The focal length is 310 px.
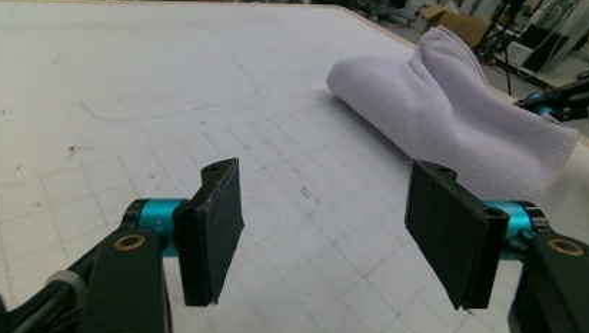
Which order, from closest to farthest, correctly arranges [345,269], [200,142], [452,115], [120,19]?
[345,269] < [200,142] < [452,115] < [120,19]

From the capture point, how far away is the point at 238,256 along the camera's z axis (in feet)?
0.528

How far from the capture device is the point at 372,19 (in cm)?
319.7

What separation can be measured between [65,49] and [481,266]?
0.337m

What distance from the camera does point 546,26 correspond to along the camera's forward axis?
2830mm

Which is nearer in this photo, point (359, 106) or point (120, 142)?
point (120, 142)

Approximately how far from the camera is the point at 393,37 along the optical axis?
53.7cm

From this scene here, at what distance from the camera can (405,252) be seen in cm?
18.9

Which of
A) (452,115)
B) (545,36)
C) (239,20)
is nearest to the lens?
(452,115)

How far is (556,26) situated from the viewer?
2.796 metres

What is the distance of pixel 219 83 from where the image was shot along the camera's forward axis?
0.284 m

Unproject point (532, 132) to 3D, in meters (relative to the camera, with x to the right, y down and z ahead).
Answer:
(0.179, -0.026, 0.231)

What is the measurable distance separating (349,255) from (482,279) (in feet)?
0.365

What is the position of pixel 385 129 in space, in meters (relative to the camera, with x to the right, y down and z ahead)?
(0.075, -0.031, 0.258)

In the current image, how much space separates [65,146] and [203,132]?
85mm

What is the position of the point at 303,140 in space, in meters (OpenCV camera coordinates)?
(0.007, -0.021, 0.250)

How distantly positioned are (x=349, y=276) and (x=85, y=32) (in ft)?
1.076

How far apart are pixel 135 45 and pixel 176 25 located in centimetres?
7.5

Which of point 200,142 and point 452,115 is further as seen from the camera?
point 452,115

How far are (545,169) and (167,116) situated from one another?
0.903 feet

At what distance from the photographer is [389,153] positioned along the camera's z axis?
0.265 meters

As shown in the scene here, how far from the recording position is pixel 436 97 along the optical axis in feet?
0.836

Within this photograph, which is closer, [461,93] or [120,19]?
[461,93]
